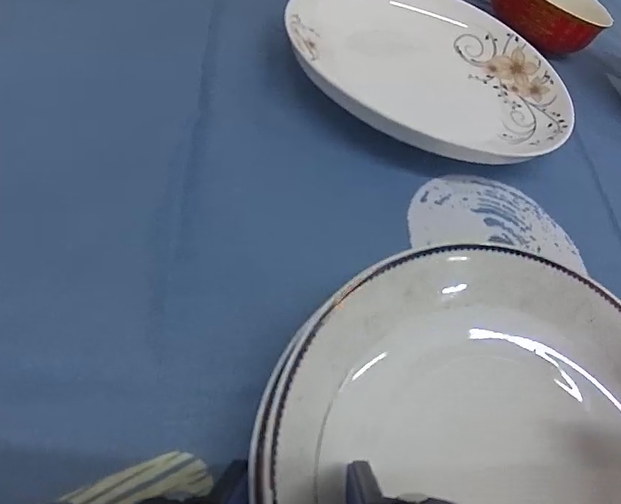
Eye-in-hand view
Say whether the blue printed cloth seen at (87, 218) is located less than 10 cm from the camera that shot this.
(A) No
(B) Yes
(A)
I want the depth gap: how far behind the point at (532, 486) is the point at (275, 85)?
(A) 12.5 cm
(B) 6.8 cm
(A)
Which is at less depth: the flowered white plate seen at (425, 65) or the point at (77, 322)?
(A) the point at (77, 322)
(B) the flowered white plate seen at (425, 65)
(A)
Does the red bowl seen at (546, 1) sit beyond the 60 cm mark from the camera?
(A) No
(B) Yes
(A)
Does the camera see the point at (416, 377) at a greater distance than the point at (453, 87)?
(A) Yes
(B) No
(B)
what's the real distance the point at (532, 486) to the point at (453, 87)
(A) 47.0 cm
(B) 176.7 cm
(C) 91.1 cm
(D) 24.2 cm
(D)
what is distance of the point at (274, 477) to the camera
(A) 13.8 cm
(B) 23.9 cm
(A)
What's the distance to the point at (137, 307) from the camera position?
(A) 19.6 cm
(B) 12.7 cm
(A)
